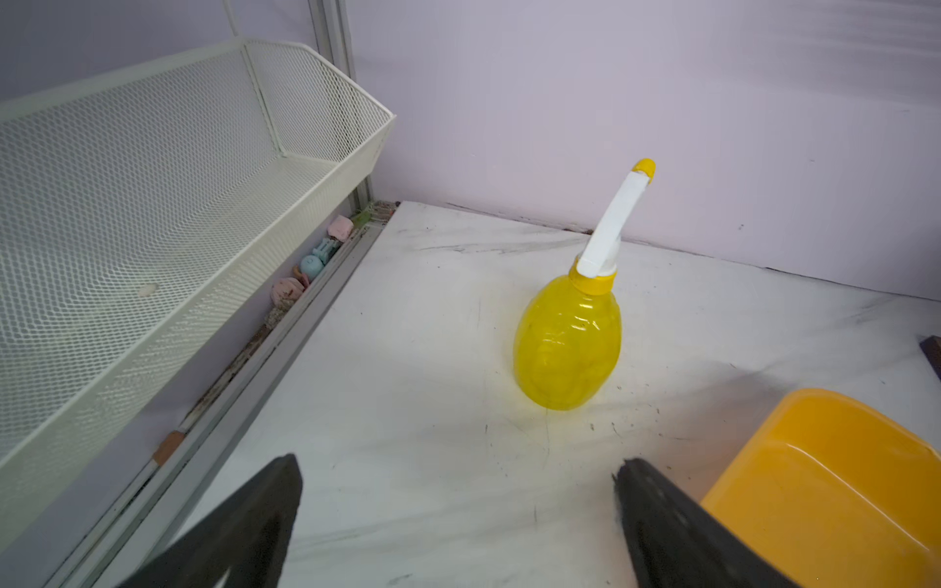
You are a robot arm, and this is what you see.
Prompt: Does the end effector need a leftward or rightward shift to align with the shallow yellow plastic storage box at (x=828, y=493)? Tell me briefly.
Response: The shallow yellow plastic storage box at (x=828, y=493)? right.

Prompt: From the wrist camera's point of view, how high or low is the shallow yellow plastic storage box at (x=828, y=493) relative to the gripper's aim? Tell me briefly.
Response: 17 centimetres down.

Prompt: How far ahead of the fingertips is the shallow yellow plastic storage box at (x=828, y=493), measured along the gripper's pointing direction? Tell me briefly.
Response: About 11 centimetres along the axis.

